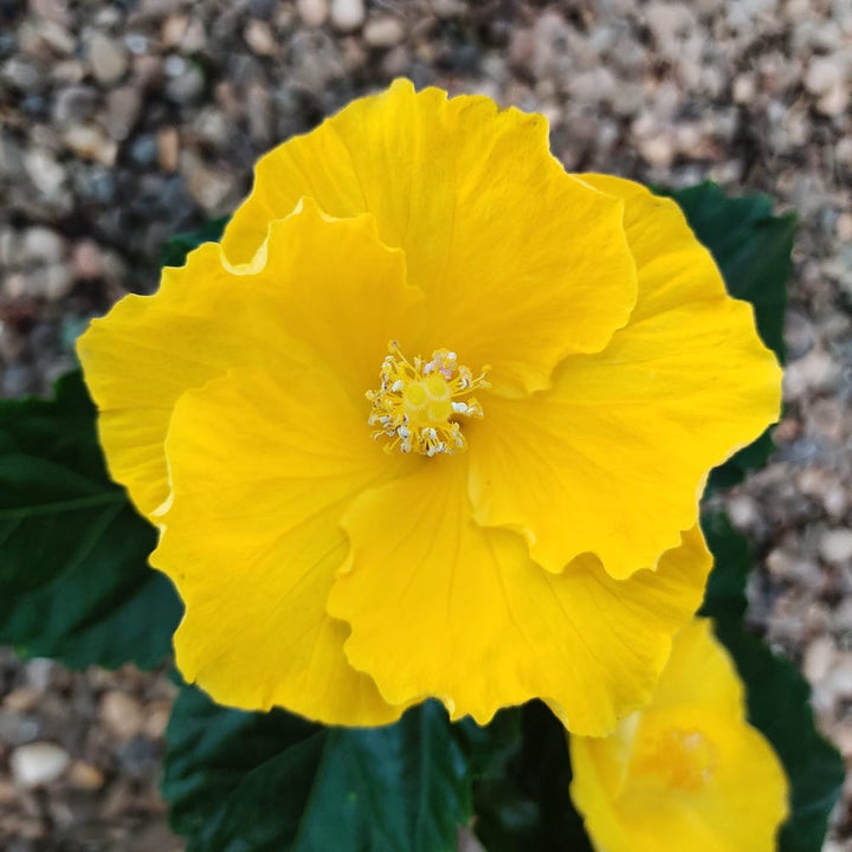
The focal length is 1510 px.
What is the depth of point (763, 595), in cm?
47.8
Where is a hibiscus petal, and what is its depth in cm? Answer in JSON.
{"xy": [464, 226], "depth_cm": 28.0}
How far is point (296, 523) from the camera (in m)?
0.284
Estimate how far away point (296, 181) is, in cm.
27.7
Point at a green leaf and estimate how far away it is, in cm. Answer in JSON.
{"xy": [746, 278], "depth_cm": 36.8}
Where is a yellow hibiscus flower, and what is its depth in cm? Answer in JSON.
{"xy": [433, 421], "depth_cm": 29.3}
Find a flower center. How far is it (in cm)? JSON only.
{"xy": [424, 402], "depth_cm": 28.9}
